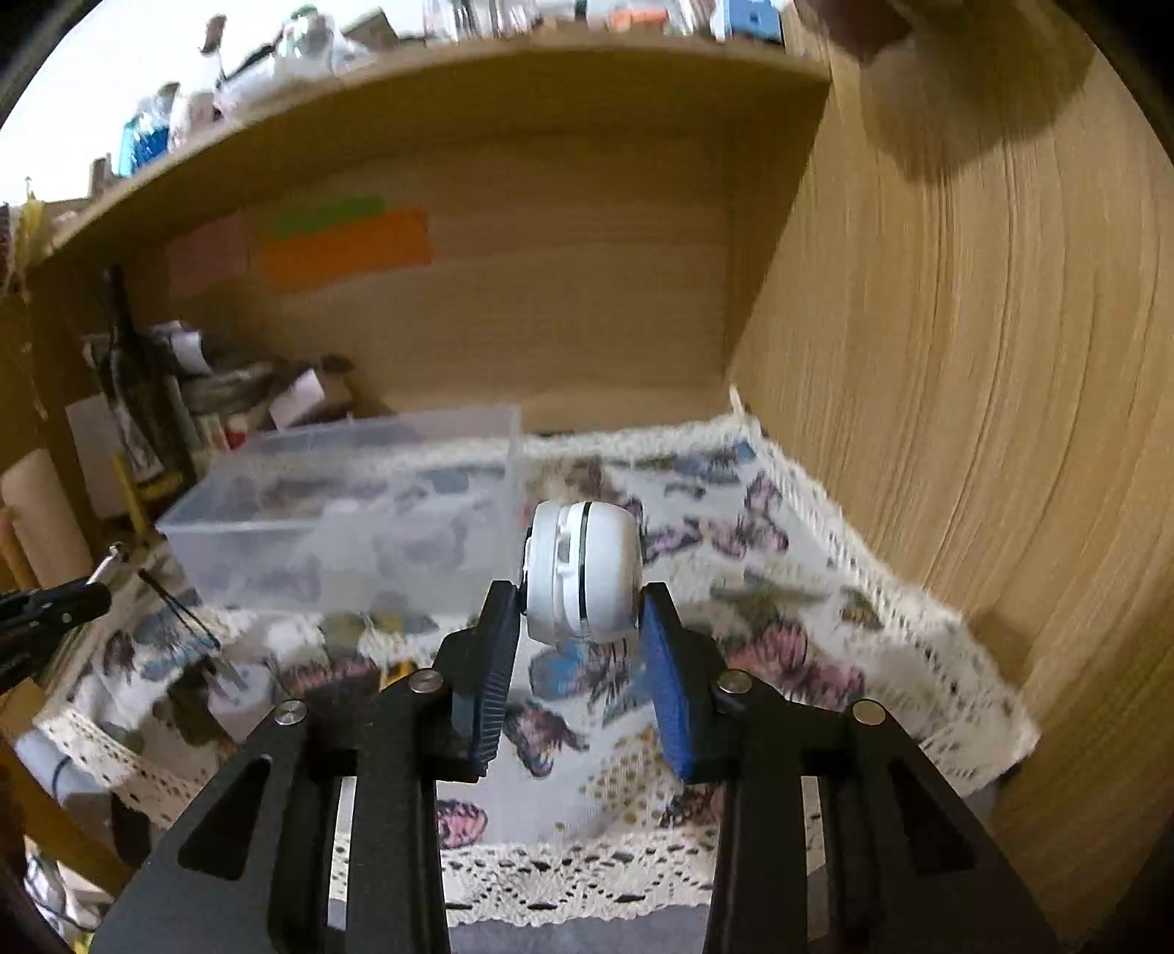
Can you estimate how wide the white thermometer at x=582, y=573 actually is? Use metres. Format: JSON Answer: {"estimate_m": 0.032}
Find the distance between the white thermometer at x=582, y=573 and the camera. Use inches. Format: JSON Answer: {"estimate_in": 4.6}
